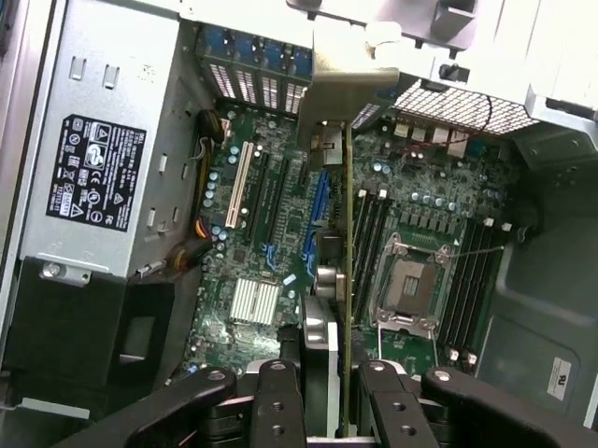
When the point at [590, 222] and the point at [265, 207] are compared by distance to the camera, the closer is the point at [590, 222].
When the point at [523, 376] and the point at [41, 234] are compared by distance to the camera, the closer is the point at [41, 234].
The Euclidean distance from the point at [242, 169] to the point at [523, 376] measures 32 cm.
